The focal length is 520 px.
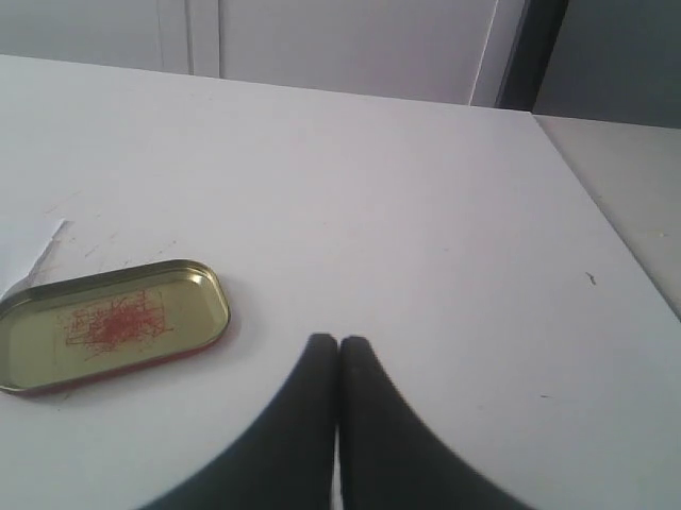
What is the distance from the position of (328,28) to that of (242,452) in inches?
29.33

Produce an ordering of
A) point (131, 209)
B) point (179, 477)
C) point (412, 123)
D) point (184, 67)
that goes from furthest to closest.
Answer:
point (184, 67) > point (412, 123) > point (131, 209) > point (179, 477)

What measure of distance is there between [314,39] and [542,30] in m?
0.313

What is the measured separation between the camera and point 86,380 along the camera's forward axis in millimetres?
304

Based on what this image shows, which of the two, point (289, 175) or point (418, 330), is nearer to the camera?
point (418, 330)

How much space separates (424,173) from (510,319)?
0.203m

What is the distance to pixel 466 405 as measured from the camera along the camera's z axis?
0.310 m

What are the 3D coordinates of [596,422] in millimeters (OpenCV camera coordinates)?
(150, 111, 308)

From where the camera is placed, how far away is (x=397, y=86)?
788 millimetres

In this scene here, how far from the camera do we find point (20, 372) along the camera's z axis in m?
0.304

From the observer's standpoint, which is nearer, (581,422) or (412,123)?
(581,422)

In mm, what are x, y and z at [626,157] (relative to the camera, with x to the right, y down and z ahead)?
(333, -85, 613)

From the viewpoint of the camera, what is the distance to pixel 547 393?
1.057 ft

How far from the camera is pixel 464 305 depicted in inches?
14.94

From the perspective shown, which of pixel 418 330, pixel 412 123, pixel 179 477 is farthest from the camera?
pixel 412 123

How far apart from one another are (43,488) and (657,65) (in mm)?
872

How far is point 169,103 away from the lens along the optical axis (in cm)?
61.9

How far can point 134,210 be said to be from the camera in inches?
17.35

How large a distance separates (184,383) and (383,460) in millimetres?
268

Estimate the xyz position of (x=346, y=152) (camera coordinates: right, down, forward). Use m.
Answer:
(0.008, -0.084, 0.557)

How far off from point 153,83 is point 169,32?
13.6cm

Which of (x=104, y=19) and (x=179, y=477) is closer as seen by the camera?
(x=179, y=477)

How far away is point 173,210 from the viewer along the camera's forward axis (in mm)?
445
